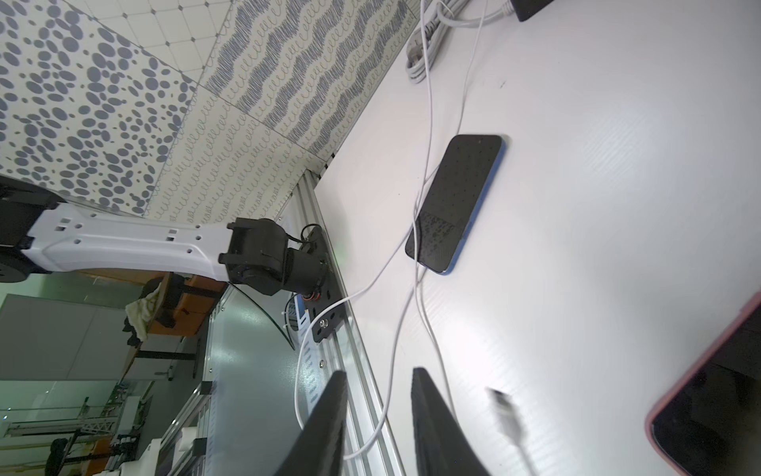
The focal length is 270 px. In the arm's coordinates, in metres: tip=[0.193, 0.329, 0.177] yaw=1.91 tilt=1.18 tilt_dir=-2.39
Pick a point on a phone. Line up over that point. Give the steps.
Phone: pixel (474, 154)
Spot straight below the gripper: (531, 397)
Gap right in the picture ≈ 0.005 m (measured parallel to the ground, though from here the point appears left of the landing spot)
Gap up in the picture ≈ 0.213 m
Picture right, in the arm's axes = (cos(yaw), sin(yaw)) = (cos(1.91), sin(1.91)) = (-0.333, 0.943)
Picture up, in the arm's axes = (-sin(yaw), cos(yaw)) = (-0.943, -0.333)
Move = gap right · picture right + gap up · picture up = 0.005 · (-0.333, 0.943) + 0.213 · (-0.943, -0.333) = (-0.203, -0.066) m
New position = tip + move = (0.193, 0.329) + (-0.203, -0.066) = (-0.010, 0.263) m
Distance to move = √((-0.203)² + (-0.066)²) = 0.213 m
Lined up before the move (within 0.02 m)? 0.213 ≥ 0.02, so no
